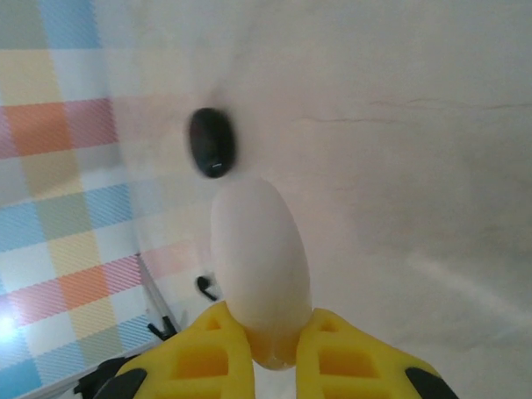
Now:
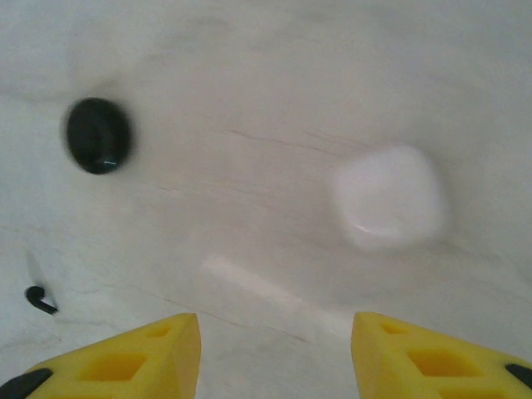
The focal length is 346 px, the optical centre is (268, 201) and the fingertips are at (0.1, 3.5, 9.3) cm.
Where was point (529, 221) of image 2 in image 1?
out of view
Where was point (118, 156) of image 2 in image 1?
[226, 158]
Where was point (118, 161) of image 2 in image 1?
[227, 163]
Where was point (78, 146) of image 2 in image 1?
[198, 155]
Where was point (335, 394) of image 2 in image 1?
out of view
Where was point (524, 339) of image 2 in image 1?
out of view
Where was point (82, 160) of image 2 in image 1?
[202, 166]
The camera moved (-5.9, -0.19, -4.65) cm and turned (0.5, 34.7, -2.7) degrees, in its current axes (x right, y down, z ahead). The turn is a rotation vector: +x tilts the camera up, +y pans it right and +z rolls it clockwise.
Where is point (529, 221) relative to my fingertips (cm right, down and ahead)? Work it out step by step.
Match in image 1: out of view, so can't triangulate
Estimated depth ≈ 14.5 cm
Right of the camera ≈ 11.1 cm
Down from the camera ≈ 0.9 cm
From the fingertips = (right, down, depth) − fingertips = (11.1, 0.9, 14.5) − (0.1, 3.5, 9.3) = (11.0, -2.6, 5.2) cm
Would the fingertips close on that exact spot? no
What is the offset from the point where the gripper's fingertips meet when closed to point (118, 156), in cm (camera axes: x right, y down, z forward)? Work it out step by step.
Match in image 1: (226, 158)
Lens distortion: small
Corrected for the turn = (226, 158) rotated by (-0.5, -34.7, 2.7) degrees = (-36, 139)
Disparity in x = -36 − 118 = -154 px
Pixels from centre = -36 − 268 = -304 px
Depth = (focal length × move right − pixels from centre × move ahead) ÷ disparity = (346 × (-5.9) − (-304) × (-4.65)) ÷ (-154) = (-2041.4 − 1413.6) ÷ (-154) = -3455 ÷ (-154) = 22.4 cm
Right of the camera = (x − centre x) × depth ÷ focal length = (118 − 268) × 22.4 ÷ 346 = -9.7 cm
Down from the camera = (y − centre y) × depth ÷ focal length = (156 − 201) × 22.4 ÷ 346 = -2.9 cm
From the fingertips = (right, down, depth) − fingertips = (-9.7, -2.9, 22.4) − (0.1, 3.5, 9.3) = (-9.8, -6.4, 13.1) cm
Would the fingertips close on that exact spot? no
